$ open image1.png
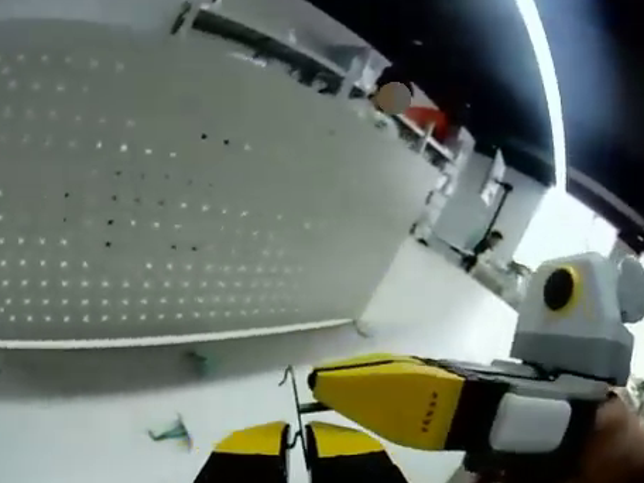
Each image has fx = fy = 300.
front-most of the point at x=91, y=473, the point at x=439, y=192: the point at x=91, y=473
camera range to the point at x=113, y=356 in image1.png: 0.30 metres
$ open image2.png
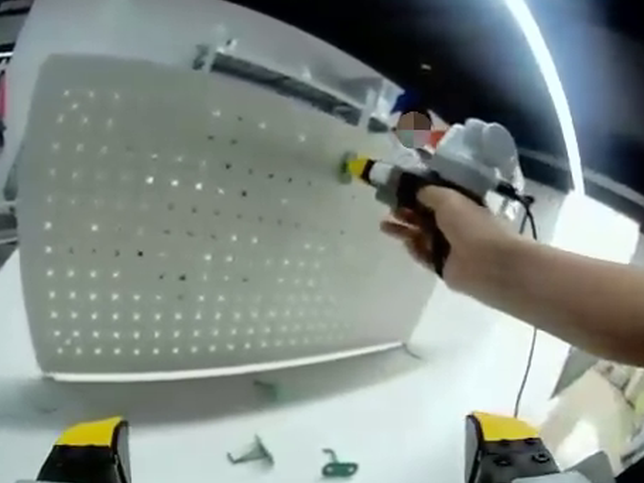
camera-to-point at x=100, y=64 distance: 0.18 metres
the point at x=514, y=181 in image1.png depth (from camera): 4.63 metres
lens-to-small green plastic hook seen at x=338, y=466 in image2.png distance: 0.27 metres
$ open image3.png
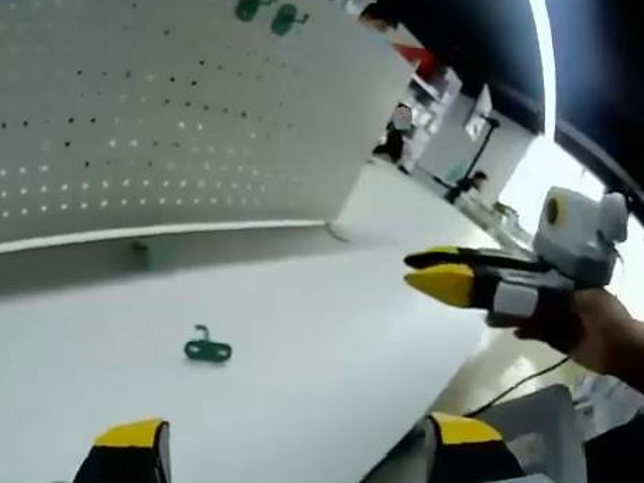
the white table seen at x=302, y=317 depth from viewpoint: 0.36 metres
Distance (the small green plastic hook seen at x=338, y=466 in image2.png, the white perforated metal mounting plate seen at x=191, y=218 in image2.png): 0.32 metres
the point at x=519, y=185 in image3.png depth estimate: 4.30 metres
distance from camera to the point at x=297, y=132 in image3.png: 0.42 metres
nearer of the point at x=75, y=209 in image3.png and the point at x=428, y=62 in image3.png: the point at x=75, y=209 in image3.png
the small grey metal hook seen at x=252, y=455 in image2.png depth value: 0.27 metres
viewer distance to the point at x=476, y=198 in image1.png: 4.72 metres
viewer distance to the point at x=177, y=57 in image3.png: 0.24 metres
